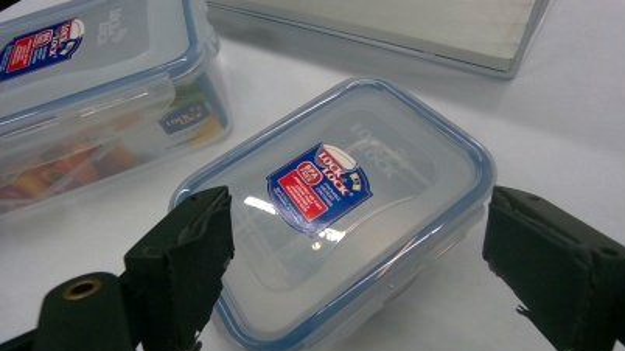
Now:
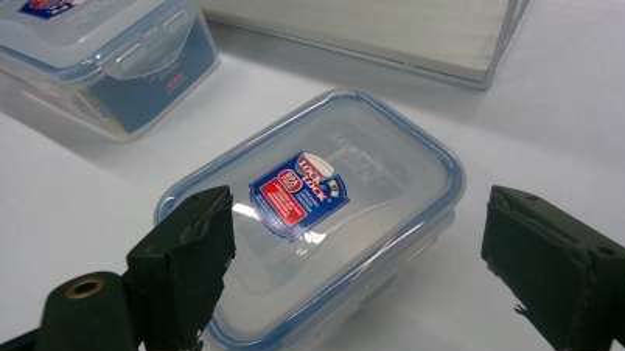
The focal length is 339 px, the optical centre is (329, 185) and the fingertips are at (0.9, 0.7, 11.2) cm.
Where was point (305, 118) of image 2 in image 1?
[323, 108]
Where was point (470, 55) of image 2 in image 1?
[495, 42]
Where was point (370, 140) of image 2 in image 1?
[393, 131]
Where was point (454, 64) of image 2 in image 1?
[478, 52]
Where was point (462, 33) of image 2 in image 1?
[486, 19]
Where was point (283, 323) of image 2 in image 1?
[305, 323]
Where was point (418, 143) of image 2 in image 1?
[444, 134]
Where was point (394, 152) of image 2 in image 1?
[419, 144]
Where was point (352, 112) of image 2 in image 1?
[373, 102]
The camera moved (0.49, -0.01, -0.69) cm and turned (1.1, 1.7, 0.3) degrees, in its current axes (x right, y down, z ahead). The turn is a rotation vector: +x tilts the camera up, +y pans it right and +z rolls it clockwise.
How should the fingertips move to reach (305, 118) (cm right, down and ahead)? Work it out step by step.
In image 1: (323, 108)
Lens distortion: small
Without the rotation = (323, 108) rotated by (-1.1, -1.7, -0.3) degrees = (313, 115)
Parallax in x = 313 - 305 = 8 px, too small to triangulate
Depth by eye ≈ 17.7 cm
Right of the camera = (x - centre x) · depth / focal length = (305 - 329) · 17.7 / 339 = -1.3 cm
Down from the camera = (y - centre y) · depth / focal length = (118 - 185) · 17.7 / 339 = -3.5 cm
Offset = (right, down, depth) - fingertips = (-1.3, -3.5, 17.7) - (0.9, 0.7, 11.2) = (-2.2, -4.2, 6.5) cm
Between the fingers? no
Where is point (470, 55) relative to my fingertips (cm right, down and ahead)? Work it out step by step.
In image 1: (495, 42)
Lens distortion: small
Without the rotation = (495, 42) rotated by (-1.1, -1.7, -0.3) degrees = (481, 51)
Parallax in x = 481 - 470 = 11 px
Pixels from centre = 481 - 329 = 152 px
Depth = (focal length · move right - pixels from centre · move ahead) / parallax = (339 · 0.49 - 152 · (-0.69)) / 11 = (166.11 - (-104.88)) / 11 = 270.99 / 11 = 24.6 cm
Right of the camera ≈ 10.3 cm
Down from the camera ≈ -9.6 cm
Offset = (right, down, depth) - fingertips = (10.3, -9.6, 24.6) - (0.9, 0.7, 11.2) = (9.4, -10.3, 13.4) cm
Between the fingers? no
